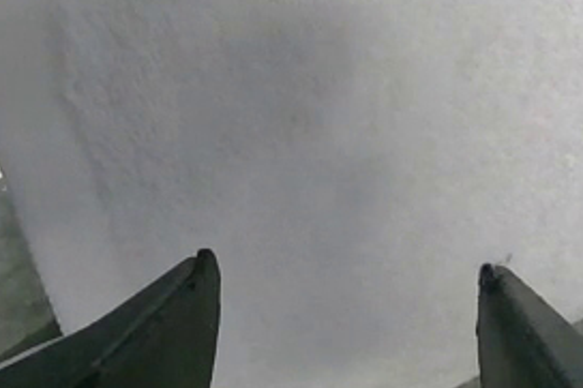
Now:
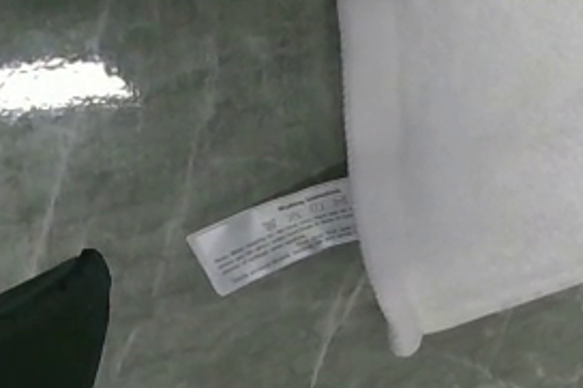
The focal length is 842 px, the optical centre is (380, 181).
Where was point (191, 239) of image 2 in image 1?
hidden
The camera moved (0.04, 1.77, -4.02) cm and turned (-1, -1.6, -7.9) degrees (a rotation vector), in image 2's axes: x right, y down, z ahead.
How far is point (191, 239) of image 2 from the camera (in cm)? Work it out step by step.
Same point in image 1: hidden, so can't triangulate
Estimated depth ≈ 27.2 cm
